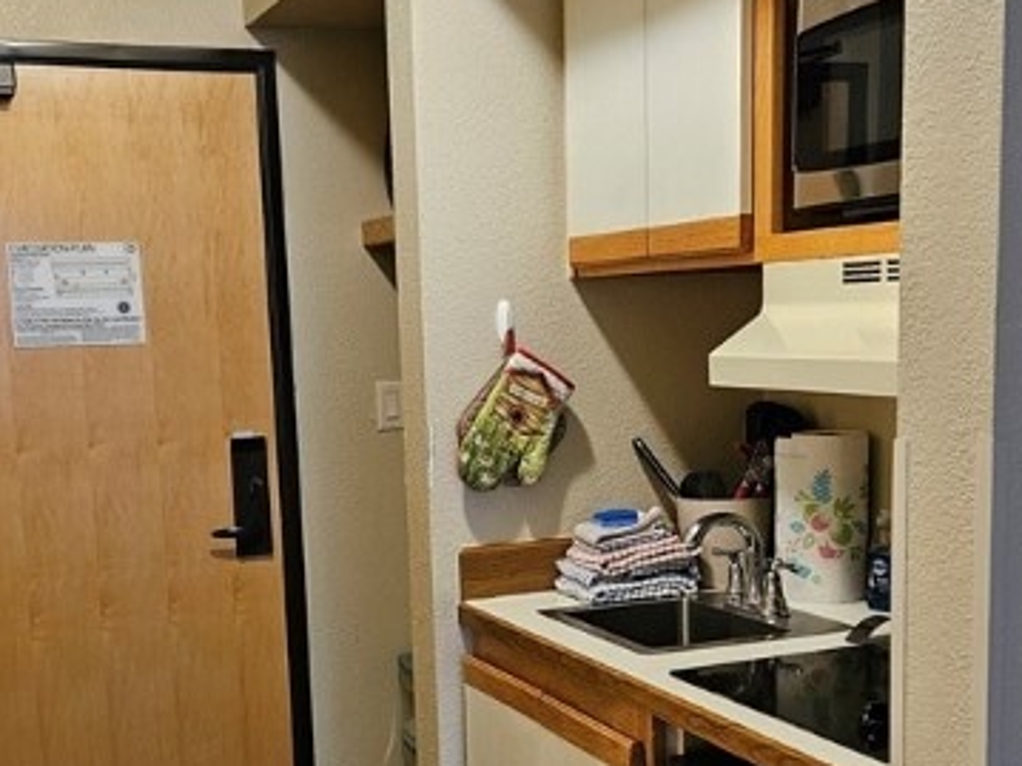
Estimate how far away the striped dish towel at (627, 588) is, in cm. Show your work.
Edges: (555, 588), (699, 584)
Actual span ≈ 25.2 cm
Apparent span = √((699 - 555)² + (588 - 584)²) = 144 px
Focal length ≈ 1400 px
Distance = focal length · actual span / apparent span = 1400 · 25.2 / 144 = 245.0 cm
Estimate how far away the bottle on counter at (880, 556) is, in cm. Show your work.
Edges: (880, 511), (880, 613)
Actual span ≈ 16.8 cm
Apparent span = 613 - 511 = 102 px
Distance = focal length · actual span / apparent span = 1400 · 16.8 / 102 = 230.6 cm
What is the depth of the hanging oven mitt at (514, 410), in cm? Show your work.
Edges: (543, 361), (475, 492)
Actual span ≈ 25.9 cm
Apparent span = √((543 - 475)² + (492 - 361)²) = 148 px
Distance = focal length · actual span / apparent span = 1400 · 25.9 / 148 = 245.0 cm
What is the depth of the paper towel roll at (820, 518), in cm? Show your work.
Edges: (821, 431), (820, 607)
Actual span ≈ 29.0 cm
Apparent span = √((821 - 820)² + (607 - 431)²) = 176 px
Distance = focal length · actual span / apparent span = 1400 · 29.0 / 176 = 230.7 cm
